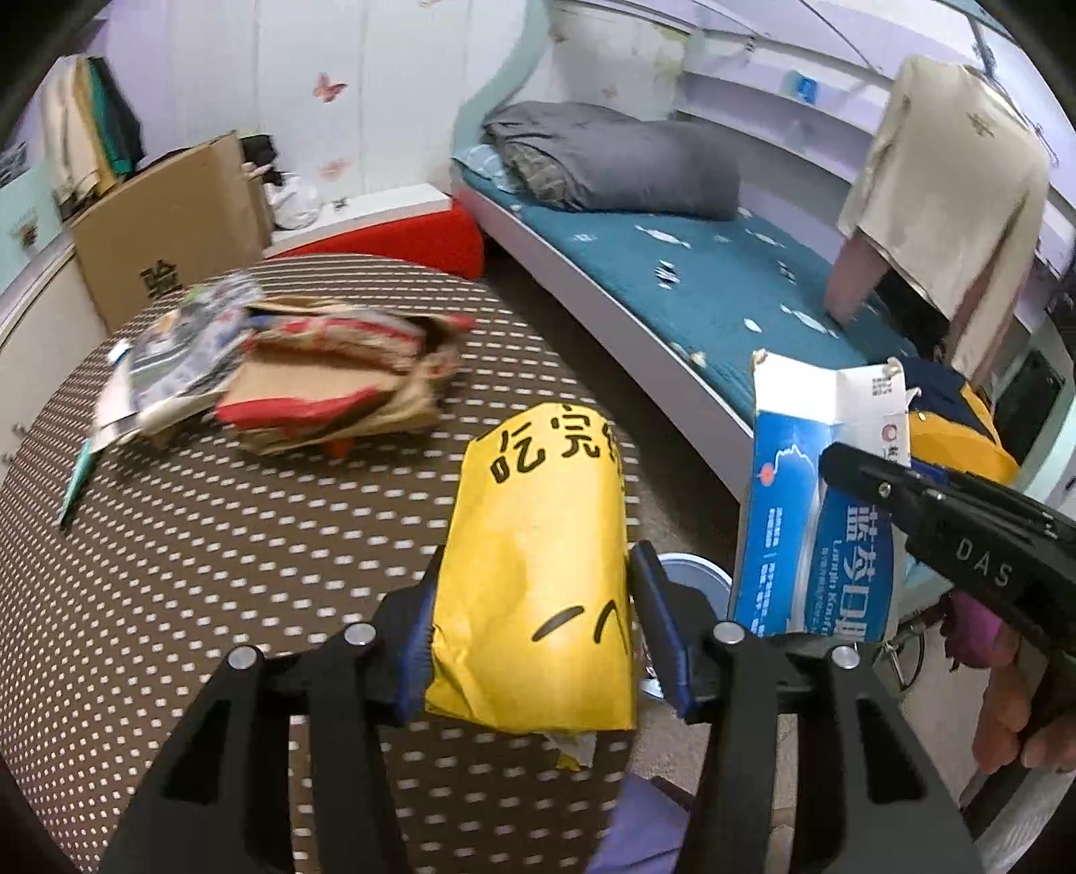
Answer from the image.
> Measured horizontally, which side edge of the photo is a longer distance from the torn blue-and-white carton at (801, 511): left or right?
left
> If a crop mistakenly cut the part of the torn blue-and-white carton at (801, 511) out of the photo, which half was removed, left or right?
right
